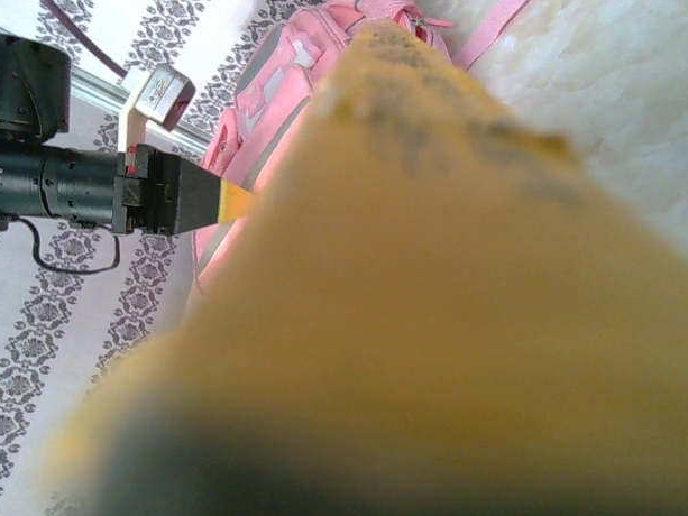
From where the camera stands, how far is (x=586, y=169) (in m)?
0.256

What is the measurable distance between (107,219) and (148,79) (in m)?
0.110

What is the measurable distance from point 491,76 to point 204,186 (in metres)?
0.241

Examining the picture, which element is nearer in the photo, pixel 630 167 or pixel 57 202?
pixel 630 167

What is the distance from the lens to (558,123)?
0.282 metres

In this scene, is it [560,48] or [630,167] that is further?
[560,48]

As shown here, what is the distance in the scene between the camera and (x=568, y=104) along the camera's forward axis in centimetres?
28.1

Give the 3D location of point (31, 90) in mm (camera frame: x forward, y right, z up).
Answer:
(310, -220, 118)

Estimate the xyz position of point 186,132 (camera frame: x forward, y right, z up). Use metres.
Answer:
(0.933, -0.332, 0.264)

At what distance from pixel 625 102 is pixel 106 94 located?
0.893 m

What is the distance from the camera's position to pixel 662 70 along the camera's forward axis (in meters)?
0.239

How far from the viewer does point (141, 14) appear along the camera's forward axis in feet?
2.266

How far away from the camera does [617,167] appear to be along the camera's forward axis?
0.789 ft

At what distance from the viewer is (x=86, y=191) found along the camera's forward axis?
32.2cm

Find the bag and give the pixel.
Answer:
[277, 68]

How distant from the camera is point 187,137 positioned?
937 mm

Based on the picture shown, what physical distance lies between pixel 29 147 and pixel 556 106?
1.219ft
